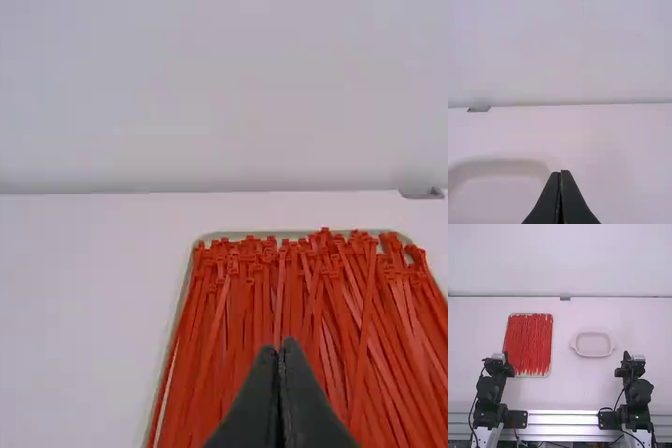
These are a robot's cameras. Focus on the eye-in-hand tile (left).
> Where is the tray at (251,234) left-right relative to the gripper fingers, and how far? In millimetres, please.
left 33 mm
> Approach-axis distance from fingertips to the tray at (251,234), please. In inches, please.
13.1 in
